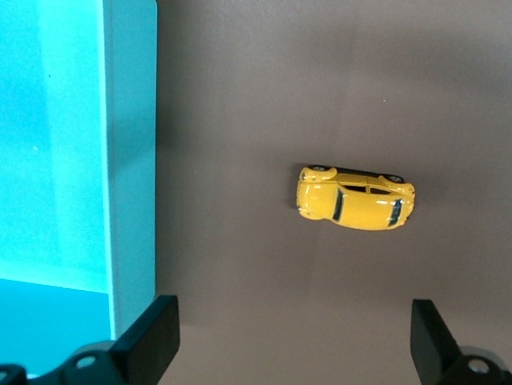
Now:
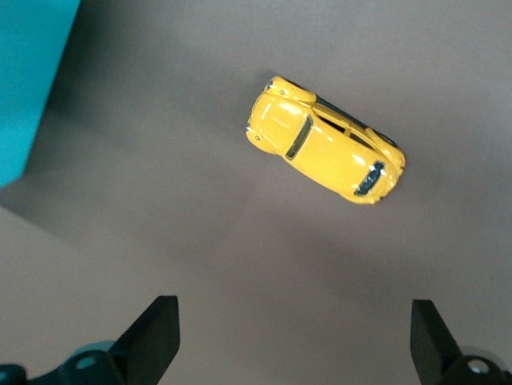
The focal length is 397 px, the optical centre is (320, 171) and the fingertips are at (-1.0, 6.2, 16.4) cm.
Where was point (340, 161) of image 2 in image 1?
[370, 210]
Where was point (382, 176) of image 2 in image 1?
[403, 204]
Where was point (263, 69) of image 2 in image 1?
[293, 164]
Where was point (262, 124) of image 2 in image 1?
[307, 203]
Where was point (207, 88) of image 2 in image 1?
[260, 191]
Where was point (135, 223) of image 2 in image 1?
[244, 297]
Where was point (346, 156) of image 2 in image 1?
[373, 205]
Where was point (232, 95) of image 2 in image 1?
[278, 189]
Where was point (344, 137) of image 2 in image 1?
[367, 195]
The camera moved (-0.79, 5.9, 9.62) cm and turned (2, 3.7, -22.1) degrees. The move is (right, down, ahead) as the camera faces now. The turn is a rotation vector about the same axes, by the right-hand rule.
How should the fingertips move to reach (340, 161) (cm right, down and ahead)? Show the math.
In image 1: (370, 210)
Lens distortion: small
Corrected for the turn = (370, 210) rotated by (-2, -3.7, 22.1) degrees = (324, 235)
Parallax in y = 235 - 161 = 74 px
Pixels from centre = 235 - 171 = 64 px
Depth = (focal length × move down - pixels from centre × move ahead) / parallax = (397 × 5.9 - 64 × 9.62) / 74 = (2342.3 - 615.68) / 74 = 1726.62 / 74 = 23.3 cm
Right of the camera = (x - centre x) × depth / focal length = (340 - 320) × 23.3 / 397 = 1.2 cm
Down from the camera = (y - centre y) × depth / focal length = (161 - 171) × 23.3 / 397 = -0.6 cm
From the fingertips = (right, down, depth) - fingertips = (1.2, -0.6, 23.3) - (-1.0, 6.2, 16.4) = (2.2, -6.8, 6.9) cm
Between the fingers? no
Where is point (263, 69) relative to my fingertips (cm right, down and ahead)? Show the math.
In image 1: (293, 164)
Lens distortion: small
Corrected for the turn = (293, 164) rotated by (-2, -3.7, 22.1) degrees = (270, 163)
Parallax in y = 163 - 69 = 94 px
Pixels from centre = 163 - 171 = -8 px
Depth = (focal length × move down - pixels from centre × move ahead) / parallax = (397 × 5.9 - (-8) × 9.62) / 94 = (2342.3 - (-76.96)) / 94 = 2419.26 / 94 = 25.7 cm
Right of the camera = (x - centre x) × depth / focal length = (263 - 320) × 25.7 / 397 = -3.7 cm
Down from the camera = (y - centre y) × depth / focal length = (69 - 171) × 25.7 / 397 = -6.6 cm
From the fingertips = (right, down, depth) - fingertips = (-3.7, -6.6, 25.7) - (-1.0, 6.2, 16.4) = (-2.7, -12.8, 9.3) cm
Between the fingers? no
